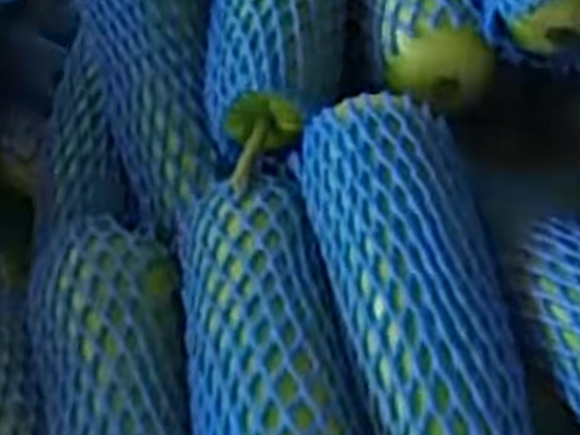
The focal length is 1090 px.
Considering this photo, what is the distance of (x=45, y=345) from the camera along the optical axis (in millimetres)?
550

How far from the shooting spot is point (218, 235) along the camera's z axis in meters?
0.554

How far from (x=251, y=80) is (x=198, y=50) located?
2.88 inches

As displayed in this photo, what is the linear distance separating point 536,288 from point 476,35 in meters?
0.172

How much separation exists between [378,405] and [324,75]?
202 mm

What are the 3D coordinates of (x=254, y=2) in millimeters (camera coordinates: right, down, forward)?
(-20, -123, 617)

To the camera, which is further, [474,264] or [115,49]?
[115,49]

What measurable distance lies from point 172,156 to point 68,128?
0.298ft

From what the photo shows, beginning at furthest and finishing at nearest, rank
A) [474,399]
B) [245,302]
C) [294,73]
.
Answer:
1. [294,73]
2. [245,302]
3. [474,399]

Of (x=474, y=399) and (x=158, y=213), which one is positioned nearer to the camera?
(x=474, y=399)

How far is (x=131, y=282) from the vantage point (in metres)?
0.557

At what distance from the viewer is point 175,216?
608mm

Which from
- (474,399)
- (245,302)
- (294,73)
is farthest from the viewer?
(294,73)

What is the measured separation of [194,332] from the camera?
52.5 cm

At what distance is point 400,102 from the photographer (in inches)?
22.21

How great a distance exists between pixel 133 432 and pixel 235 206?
0.133 m

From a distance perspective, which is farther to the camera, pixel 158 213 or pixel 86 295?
pixel 158 213

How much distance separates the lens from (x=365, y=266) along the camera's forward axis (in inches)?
19.89

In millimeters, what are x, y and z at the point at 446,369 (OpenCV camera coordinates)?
(66, 65, 471)

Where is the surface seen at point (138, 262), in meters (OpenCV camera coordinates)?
(-0.080, 0.024, 0.570)

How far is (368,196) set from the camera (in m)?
0.522

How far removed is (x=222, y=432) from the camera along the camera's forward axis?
466 mm

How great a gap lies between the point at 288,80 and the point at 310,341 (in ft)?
0.523
